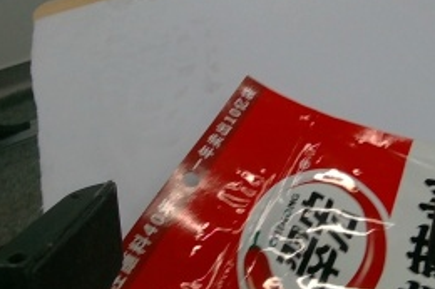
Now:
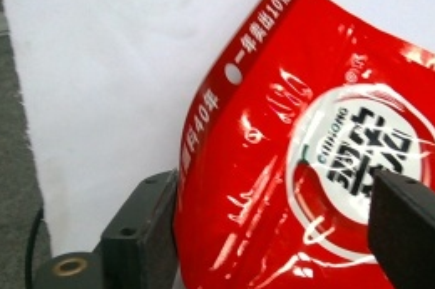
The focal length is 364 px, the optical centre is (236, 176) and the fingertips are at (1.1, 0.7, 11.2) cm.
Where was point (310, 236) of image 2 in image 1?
out of view
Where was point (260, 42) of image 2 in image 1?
[217, 148]
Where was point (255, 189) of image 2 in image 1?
[206, 276]
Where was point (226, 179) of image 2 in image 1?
[178, 270]
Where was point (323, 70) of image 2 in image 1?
[279, 161]
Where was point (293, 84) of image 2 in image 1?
[248, 178]
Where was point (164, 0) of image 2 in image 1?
[155, 115]
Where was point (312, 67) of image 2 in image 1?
[267, 160]
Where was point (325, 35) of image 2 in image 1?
[281, 130]
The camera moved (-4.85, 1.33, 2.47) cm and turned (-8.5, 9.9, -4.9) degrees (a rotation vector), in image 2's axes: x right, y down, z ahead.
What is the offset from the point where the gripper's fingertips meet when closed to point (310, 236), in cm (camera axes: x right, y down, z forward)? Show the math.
In image 1: out of view, so can't triangulate
Depth by eye ≈ 12.8 cm
Right of the camera = (x - centre x) × depth / focal length = (310 - 236) × 12.8 / 364 = 2.6 cm
Down from the camera = (y - centre y) × depth / focal length = (236 - 176) × 12.8 / 364 = 2.1 cm
From the fingertips = (right, down, depth) - fingertips = (2.6, 2.1, 12.8) - (1.1, 0.7, 11.2) = (1.5, 1.4, 1.6) cm
If I closed now, would that point be between the fingertips? no
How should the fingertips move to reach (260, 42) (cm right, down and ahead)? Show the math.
In image 1: (217, 148)
Lens distortion: small
With the camera's turn undone = (217, 148) rotated by (8.5, -9.9, 4.9) degrees = (156, 87)
Shift in x = 156 - 260 = -104 px
Pixels from centre = 156 - 236 = -80 px
Depth = (focal length × move right - pixels from centre × move ahead) / shift = (364 × (-4.85) - (-80) × 2.47) / (-104) = (-1765.4 - (-197.6)) / (-104) = -1567.8 / (-104) = 15.1 cm
Right of the camera = (x - centre x) × depth / focal length = (260 - 236) × 15.1 / 364 = 1.0 cm
Down from the camera = (y - centre y) × depth / focal length = (42 - 176) × 15.1 / 364 = -5.6 cm
From the fingertips = (right, down, depth) - fingertips = (1.0, -5.6, 15.1) - (1.1, 0.7, 11.2) = (-0.1, -6.3, 3.9) cm
If I closed now, would that point be between the fingertips? no
